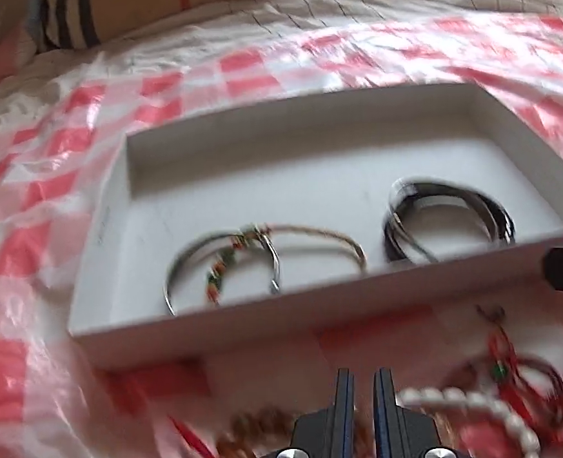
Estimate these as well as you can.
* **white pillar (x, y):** Can't see any white pillar.
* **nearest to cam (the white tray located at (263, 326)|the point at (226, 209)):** The white tray located at (263, 326).
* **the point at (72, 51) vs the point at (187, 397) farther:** The point at (72, 51).
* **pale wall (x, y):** Not found.
